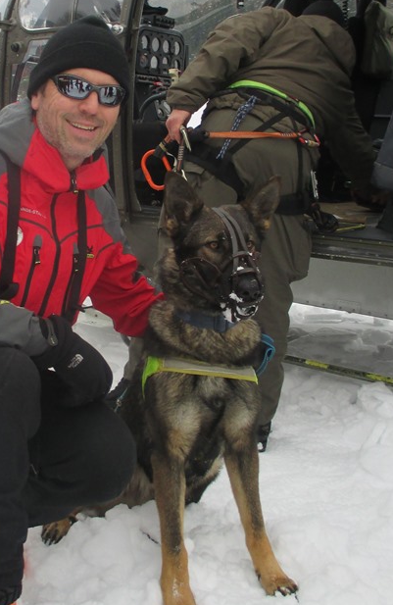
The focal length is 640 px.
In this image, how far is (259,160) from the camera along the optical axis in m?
3.21

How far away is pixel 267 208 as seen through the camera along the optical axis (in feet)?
7.59

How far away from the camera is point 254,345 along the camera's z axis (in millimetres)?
2295

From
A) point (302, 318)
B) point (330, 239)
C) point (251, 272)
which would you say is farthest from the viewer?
point (302, 318)

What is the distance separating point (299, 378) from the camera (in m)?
3.98

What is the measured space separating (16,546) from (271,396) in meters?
1.71

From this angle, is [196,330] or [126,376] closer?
[196,330]

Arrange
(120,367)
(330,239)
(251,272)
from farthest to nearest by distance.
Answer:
(120,367) > (330,239) > (251,272)

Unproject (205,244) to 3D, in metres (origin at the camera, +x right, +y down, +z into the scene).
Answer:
(0.03, -0.20, 2.17)

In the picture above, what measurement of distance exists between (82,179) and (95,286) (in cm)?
48

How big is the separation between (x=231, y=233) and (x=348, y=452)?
1463mm

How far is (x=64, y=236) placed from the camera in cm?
201

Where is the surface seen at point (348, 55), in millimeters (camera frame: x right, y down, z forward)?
(843, -1369, 3474)

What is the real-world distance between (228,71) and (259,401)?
1899 mm

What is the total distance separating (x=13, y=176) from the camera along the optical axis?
1.89 m

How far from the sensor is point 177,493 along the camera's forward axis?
210cm

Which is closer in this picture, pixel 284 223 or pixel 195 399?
pixel 195 399

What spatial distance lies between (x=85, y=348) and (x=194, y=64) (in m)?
1.99

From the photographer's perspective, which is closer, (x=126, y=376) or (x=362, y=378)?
(x=126, y=376)

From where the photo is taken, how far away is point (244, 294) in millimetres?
2063

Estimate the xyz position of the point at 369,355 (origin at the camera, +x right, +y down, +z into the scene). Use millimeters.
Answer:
(1176, 354, 4426)

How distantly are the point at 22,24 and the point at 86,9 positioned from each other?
2.05 ft

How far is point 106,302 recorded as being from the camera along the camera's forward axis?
8.06ft
